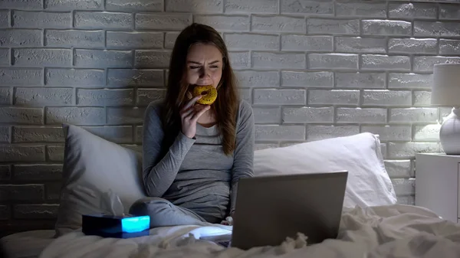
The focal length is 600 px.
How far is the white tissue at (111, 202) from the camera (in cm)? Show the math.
Edges: (110, 189), (110, 215)
True size ≈ 10.1 cm
Size in pixels = 215 - 189 = 26 px
Distance = focal length * true size / size in pixels = 600 * 10.1 / 26 = 233.1 cm
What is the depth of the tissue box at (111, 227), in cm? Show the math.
Edges: (82, 226), (150, 227)
True size ≈ 20.0 cm
Size in pixels = sqrt((150 - 82)^2 + (227 - 226)^2) = 68 px
Distance = focal length * true size / size in pixels = 600 * 20.0 / 68 = 176.5 cm
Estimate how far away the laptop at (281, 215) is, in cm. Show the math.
Edges: (232, 216), (342, 209)
True size ≈ 27.5 cm
Size in pixels = sqrt((342 - 232)^2 + (216 - 209)^2) = 110 px
Distance = focal length * true size / size in pixels = 600 * 27.5 / 110 = 150.0 cm
